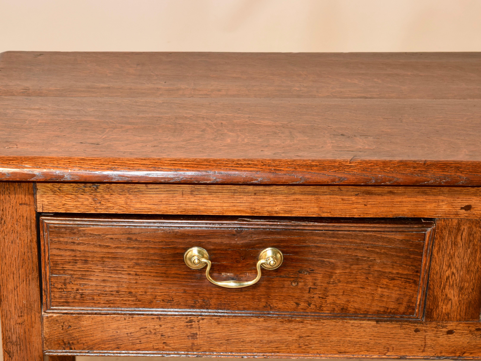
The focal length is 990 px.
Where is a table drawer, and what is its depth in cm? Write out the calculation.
Pixel: (235, 250)
Endpoints: (43, 263), (426, 269)
Span in pixels = √((426 − 43)² + (269 − 263)²) = 383 px
True span ≈ 44.5 cm
Distance from the camera = focal length × true span / span in pixels = 990 × 44.5 / 383 = 115.0 cm
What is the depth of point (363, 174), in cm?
108.8
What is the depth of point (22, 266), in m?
1.145
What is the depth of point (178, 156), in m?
1.105
